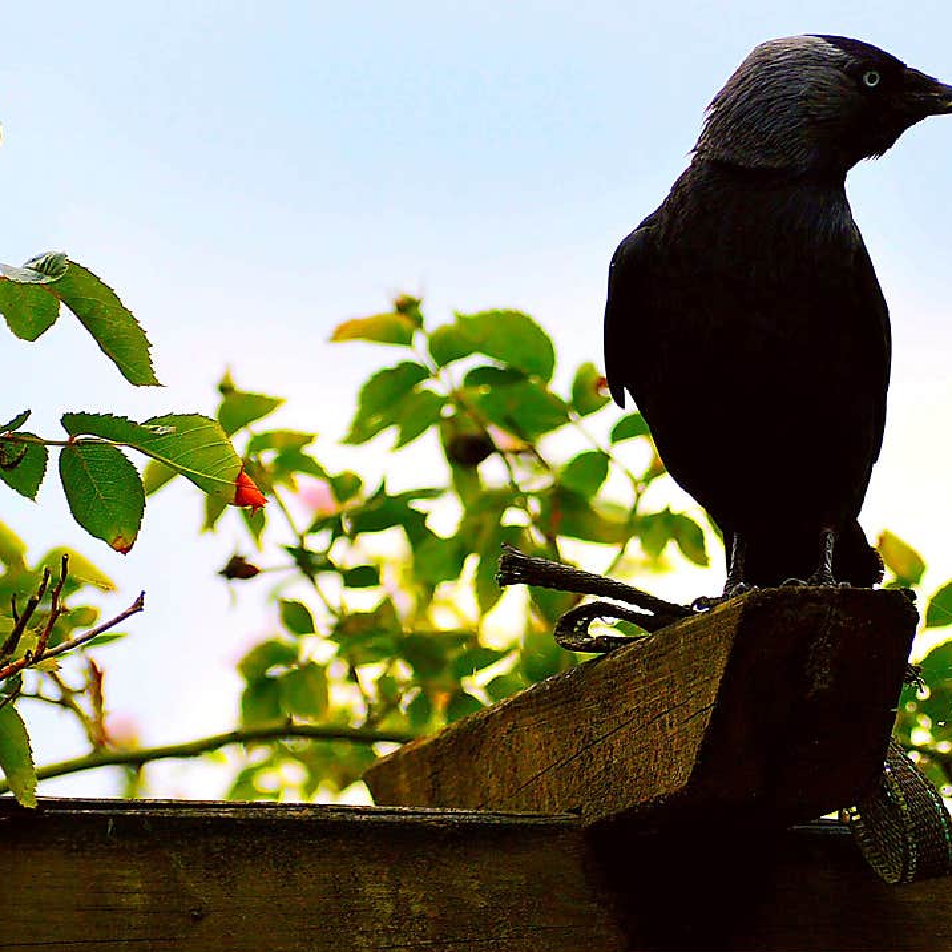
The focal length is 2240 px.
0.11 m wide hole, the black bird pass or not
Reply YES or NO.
NO.
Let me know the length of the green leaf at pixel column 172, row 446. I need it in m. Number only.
0.065
